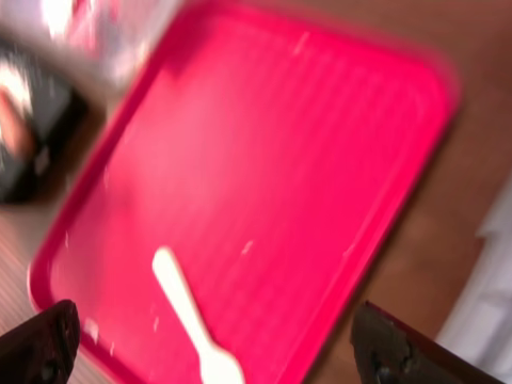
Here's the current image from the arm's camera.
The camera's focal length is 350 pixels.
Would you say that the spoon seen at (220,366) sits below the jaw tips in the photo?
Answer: Yes.
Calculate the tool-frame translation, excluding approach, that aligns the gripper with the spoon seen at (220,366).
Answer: Go 0.004 meters right and 0.210 meters down.
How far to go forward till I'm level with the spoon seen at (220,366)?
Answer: That'd be 0.152 meters.
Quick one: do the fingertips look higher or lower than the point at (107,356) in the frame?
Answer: In the frame, the fingertips appear higher than the point at (107,356).
